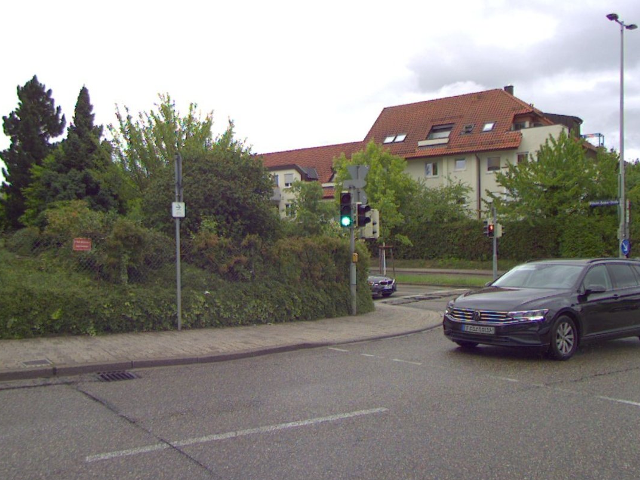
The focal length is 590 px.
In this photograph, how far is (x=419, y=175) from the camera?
51.7 m

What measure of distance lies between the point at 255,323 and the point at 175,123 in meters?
8.01

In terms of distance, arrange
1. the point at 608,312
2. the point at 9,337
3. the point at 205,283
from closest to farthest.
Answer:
the point at 9,337 < the point at 608,312 < the point at 205,283

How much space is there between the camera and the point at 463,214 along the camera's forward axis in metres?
44.2

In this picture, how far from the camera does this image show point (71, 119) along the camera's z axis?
19049mm

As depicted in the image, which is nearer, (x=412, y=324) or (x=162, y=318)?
(x=162, y=318)

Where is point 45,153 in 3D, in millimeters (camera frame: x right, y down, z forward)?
(-9851, -2996, 19950)

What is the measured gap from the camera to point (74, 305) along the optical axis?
357 inches

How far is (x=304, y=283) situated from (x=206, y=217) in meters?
2.72

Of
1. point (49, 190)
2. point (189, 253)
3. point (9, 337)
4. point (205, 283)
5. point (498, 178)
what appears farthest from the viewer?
point (498, 178)

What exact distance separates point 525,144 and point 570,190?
20.9 ft

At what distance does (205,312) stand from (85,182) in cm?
1003

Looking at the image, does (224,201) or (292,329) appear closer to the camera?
(292,329)

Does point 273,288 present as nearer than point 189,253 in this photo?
Yes

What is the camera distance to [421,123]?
53.9 meters

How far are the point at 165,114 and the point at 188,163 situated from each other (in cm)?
341

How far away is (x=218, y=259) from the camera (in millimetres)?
11269

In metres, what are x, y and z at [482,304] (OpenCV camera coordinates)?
(2.57, 1.00, 9.99)

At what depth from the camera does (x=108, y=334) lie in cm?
907

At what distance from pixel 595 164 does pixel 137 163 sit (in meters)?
32.3

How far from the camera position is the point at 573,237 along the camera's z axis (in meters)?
37.4

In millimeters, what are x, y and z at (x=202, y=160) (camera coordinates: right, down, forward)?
(-2778, -1802, 13603)

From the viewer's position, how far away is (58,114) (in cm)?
2207
